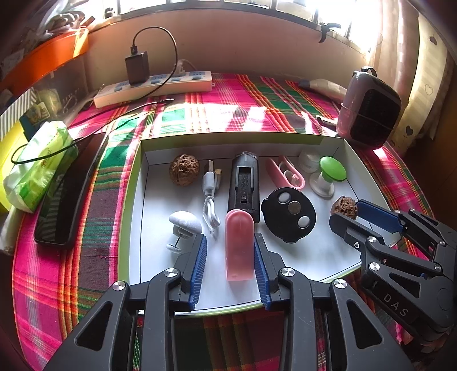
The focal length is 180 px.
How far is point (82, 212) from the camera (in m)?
0.136
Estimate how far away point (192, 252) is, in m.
0.095
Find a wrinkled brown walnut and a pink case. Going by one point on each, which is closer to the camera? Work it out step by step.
Wrinkled brown walnut: pixel (184, 168), depth: about 14.9 cm
Pink case: pixel (238, 222), depth: about 10.9 cm
Comparison: 10.9 < 14.9
Closer to the camera: pink case
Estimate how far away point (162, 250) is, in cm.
12.6
